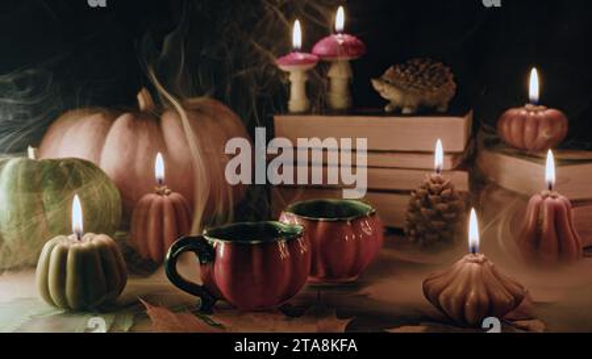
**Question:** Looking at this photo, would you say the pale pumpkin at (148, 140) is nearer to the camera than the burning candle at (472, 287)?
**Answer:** no

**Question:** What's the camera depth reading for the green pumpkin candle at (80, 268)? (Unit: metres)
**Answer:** 1.20m

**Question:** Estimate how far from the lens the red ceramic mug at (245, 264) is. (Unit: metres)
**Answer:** 1.16m

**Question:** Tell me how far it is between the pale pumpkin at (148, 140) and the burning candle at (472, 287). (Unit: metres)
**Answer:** 0.39m

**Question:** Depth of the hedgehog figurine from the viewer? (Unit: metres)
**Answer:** 1.37m

